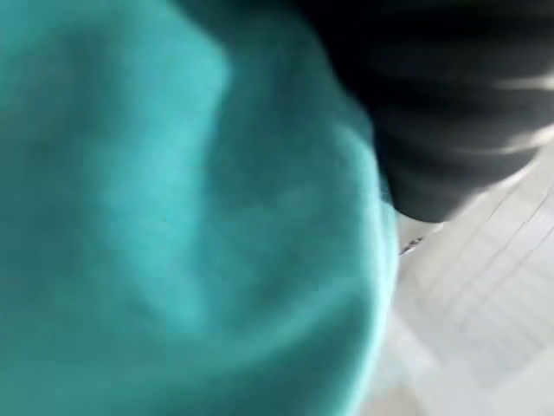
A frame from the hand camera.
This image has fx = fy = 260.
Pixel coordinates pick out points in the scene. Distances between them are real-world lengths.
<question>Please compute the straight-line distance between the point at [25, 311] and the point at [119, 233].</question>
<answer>approx 2.5 cm</answer>
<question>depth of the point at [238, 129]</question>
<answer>6.8 cm or so.</answer>
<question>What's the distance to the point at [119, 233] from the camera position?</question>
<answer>I'd say 6.2 cm.</answer>
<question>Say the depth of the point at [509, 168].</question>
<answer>About 7.0 cm.</answer>
